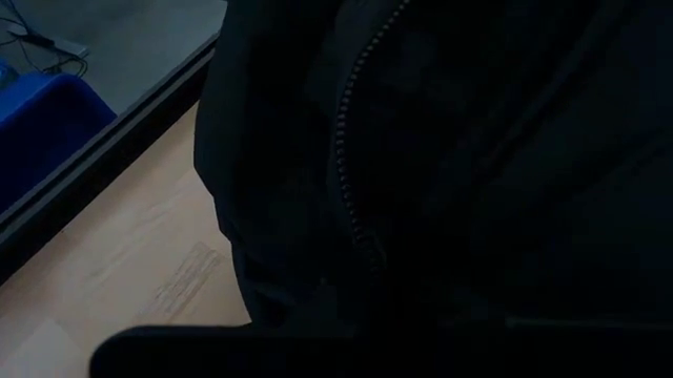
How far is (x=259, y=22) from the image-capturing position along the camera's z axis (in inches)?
4.70

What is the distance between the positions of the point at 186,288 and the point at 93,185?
0.340 ft

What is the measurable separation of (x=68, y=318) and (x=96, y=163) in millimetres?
96

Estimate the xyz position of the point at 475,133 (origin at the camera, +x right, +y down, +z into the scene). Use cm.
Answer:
(5.2, -2.2, 13.0)

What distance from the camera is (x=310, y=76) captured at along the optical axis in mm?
126

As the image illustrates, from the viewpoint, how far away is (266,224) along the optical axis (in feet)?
0.421

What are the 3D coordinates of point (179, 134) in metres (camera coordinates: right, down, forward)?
(-0.117, -0.041, 0.249)

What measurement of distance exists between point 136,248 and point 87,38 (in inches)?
92.07

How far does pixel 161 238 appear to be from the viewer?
0.205 m

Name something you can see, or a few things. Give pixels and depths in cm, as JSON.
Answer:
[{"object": "zipper", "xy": [342, 138], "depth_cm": 10.6}]

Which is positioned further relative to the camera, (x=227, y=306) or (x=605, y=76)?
(x=227, y=306)

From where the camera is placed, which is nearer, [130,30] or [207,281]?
[207,281]

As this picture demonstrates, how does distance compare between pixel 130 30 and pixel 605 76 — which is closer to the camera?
pixel 605 76

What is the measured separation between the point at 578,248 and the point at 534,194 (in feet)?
0.078

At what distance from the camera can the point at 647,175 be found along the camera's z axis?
115 millimetres

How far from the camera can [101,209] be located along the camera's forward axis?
0.221m

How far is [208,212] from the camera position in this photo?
0.694ft

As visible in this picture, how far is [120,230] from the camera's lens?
8.32 inches
